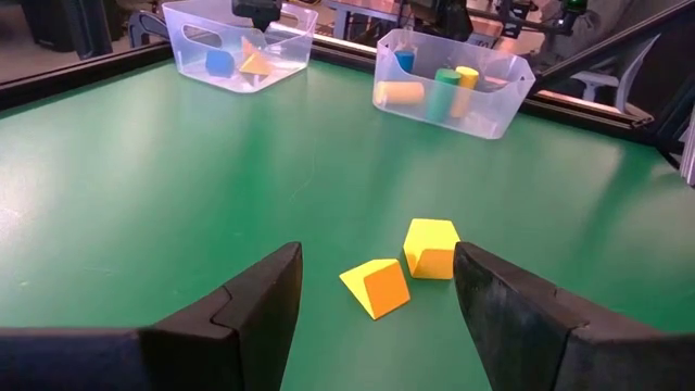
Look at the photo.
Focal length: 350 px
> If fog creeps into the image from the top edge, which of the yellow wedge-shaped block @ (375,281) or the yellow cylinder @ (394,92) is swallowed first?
The yellow cylinder
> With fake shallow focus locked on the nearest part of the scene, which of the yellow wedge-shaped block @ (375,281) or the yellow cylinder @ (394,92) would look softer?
The yellow cylinder
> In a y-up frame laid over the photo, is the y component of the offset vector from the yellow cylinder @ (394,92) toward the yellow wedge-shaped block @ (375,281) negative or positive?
Negative
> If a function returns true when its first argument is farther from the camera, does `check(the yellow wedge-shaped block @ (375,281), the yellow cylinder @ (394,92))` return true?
No
